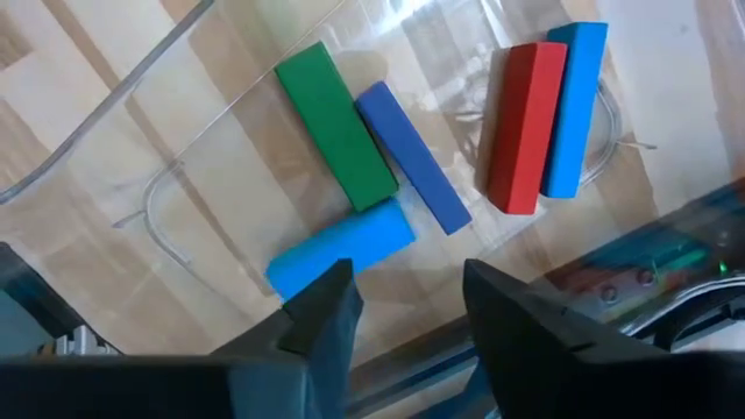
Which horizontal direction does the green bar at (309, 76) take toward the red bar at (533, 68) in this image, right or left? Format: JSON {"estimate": "right"}
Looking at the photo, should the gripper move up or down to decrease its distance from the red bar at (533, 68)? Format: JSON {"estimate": "up"}
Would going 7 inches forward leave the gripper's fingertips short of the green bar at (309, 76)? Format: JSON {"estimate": false}
